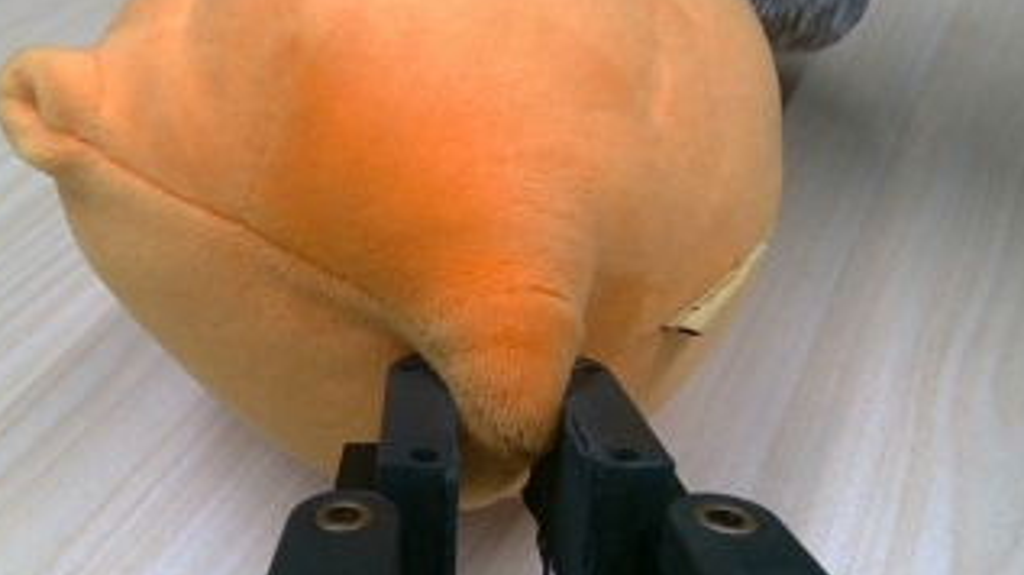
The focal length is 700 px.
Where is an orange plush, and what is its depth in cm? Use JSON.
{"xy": [450, 172], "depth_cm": 8.9}
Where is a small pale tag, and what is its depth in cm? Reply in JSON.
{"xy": [692, 321], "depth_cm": 11.7}
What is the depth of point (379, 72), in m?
0.097
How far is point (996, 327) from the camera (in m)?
0.179
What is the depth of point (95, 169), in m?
0.100
